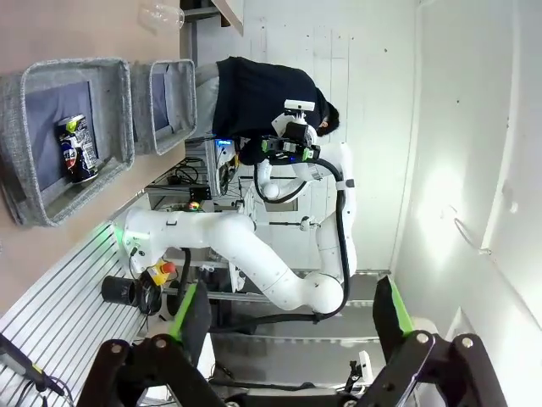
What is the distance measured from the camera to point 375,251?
407.4 cm

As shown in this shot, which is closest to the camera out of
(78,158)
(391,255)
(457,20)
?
(78,158)

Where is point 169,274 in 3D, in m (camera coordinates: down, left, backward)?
(0.234, 0.373, -1.046)

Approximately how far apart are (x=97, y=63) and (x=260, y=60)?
10.425 ft

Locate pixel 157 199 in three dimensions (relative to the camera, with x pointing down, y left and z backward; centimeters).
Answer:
(-8.1, 101.3, -256.6)

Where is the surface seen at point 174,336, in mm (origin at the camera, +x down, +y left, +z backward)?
(46, 36, -101)

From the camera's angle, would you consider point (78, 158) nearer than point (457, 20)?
Yes

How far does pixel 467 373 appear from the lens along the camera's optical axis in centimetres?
7.6

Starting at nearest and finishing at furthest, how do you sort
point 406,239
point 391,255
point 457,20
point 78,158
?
1. point 78,158
2. point 457,20
3. point 406,239
4. point 391,255

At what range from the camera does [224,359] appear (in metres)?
3.051

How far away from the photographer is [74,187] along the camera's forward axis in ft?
1.484

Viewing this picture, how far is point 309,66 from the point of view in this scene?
10.569 feet

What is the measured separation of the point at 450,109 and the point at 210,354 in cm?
275.7

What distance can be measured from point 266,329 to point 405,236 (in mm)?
2098

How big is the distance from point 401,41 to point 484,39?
1.446m

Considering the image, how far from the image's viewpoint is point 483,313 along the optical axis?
71.87 inches

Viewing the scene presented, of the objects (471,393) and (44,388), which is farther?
(44,388)

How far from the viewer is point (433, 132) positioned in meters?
2.839

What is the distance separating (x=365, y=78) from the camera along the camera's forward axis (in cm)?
319.5

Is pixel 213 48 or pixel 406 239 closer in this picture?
pixel 213 48

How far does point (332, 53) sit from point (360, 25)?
478 millimetres

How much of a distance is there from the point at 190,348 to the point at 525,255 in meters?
2.059

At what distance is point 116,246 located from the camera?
84.9 centimetres
